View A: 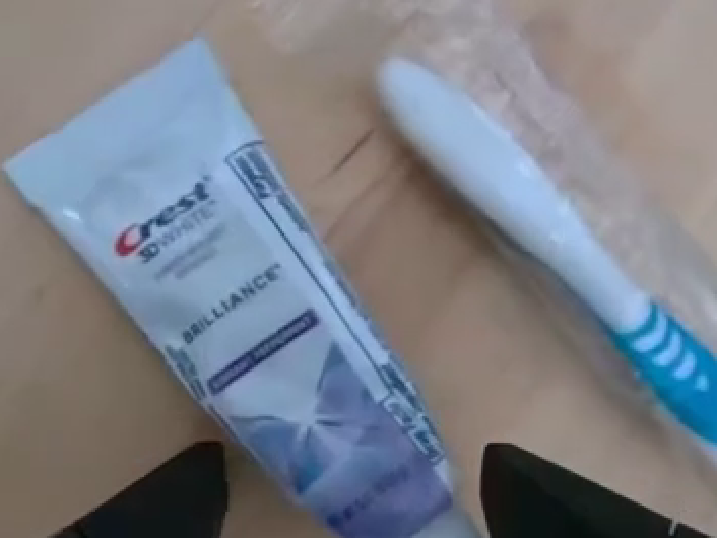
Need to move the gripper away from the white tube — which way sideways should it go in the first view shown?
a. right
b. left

a. right

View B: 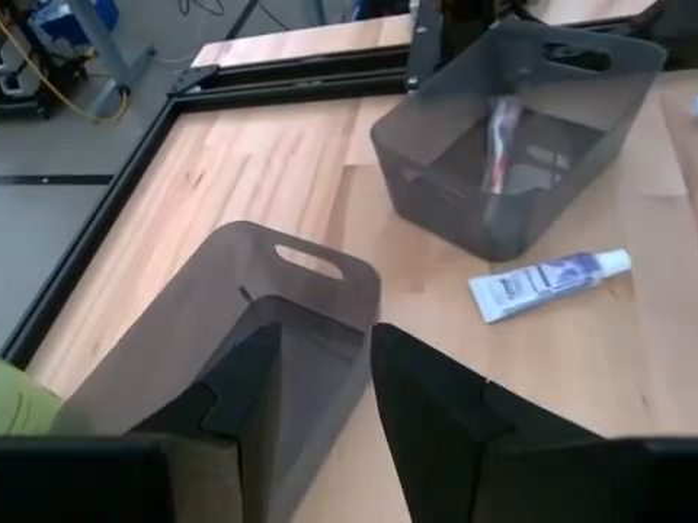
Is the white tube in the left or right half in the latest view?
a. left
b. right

b. right

